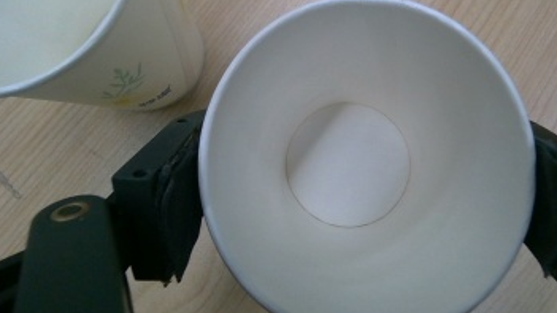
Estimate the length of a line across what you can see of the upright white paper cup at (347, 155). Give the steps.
True size ~ 7.5 cm
Opposite edges: (199, 155), (533, 155)
Size in pixels = 533 - 199 = 334 px
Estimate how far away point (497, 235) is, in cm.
7.8
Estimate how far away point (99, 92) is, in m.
0.102
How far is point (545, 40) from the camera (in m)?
0.157
